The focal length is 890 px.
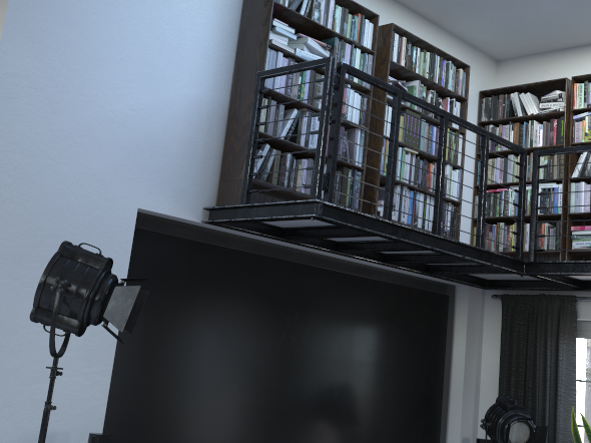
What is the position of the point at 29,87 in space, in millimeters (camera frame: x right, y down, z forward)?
(-1379, -698, 4681)

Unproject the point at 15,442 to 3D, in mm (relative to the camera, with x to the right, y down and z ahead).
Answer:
(-1367, 1074, 4605)

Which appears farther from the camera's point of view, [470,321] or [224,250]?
[470,321]

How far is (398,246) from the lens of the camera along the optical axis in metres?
5.87

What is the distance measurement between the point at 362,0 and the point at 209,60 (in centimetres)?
165

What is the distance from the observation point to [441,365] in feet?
24.1

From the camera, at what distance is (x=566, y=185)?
7023 mm

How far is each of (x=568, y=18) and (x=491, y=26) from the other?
25.6 inches

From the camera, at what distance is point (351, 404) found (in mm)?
6553

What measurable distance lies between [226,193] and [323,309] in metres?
1.34

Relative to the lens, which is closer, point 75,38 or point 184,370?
point 75,38

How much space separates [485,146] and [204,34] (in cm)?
208

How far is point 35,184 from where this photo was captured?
4.70 metres

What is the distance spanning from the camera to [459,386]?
7.39 meters

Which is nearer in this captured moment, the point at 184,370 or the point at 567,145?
the point at 184,370

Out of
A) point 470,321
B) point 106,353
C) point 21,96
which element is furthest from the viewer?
point 470,321

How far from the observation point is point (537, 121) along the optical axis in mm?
7339

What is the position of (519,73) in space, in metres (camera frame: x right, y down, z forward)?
(2.02, -1.33, 7.81)

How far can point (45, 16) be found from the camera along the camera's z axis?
4.75 meters

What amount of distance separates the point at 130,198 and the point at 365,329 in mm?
2340

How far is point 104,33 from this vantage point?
501cm

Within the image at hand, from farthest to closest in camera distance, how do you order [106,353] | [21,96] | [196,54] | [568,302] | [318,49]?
[568,302] → [318,49] → [196,54] → [106,353] → [21,96]

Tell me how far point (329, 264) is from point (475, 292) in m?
1.73
